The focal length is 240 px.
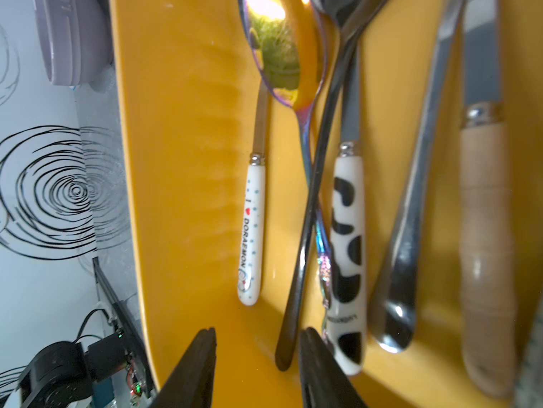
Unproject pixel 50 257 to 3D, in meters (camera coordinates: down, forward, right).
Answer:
(0.128, 0.579, -0.567)

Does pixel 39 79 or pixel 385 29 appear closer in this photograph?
pixel 385 29

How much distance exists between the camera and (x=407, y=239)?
0.290ft

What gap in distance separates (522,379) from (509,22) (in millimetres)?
90

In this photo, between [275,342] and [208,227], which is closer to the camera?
[208,227]

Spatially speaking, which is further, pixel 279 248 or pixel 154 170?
pixel 279 248

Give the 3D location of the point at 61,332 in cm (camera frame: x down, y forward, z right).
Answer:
(33.5, 63.3, -58.8)

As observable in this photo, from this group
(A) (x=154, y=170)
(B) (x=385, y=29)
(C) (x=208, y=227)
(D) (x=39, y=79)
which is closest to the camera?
(B) (x=385, y=29)

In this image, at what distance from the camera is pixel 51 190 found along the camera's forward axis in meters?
0.552

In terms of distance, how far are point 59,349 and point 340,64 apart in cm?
54.9

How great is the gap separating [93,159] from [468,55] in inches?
22.15

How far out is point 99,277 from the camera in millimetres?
609

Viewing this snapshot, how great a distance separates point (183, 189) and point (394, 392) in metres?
0.124

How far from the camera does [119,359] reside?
16.71 inches

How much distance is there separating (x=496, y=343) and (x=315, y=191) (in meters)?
0.072

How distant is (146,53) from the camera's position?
0.313ft

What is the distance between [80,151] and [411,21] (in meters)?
0.730

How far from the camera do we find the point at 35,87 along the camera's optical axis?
0.498m

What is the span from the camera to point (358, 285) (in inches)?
3.76

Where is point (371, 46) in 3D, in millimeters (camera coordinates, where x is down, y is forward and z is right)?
(-53, 89, 36)

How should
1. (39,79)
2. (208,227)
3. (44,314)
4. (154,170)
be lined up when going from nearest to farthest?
(154,170) < (208,227) < (39,79) < (44,314)

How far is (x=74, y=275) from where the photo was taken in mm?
627

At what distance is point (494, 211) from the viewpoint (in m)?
0.071
